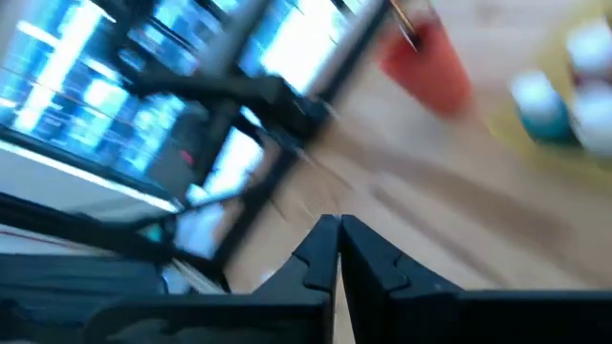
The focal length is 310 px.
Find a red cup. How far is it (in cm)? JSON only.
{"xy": [424, 67], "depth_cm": 34.6}
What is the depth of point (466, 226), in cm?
34.2
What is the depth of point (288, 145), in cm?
65.7
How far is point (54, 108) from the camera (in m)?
2.89
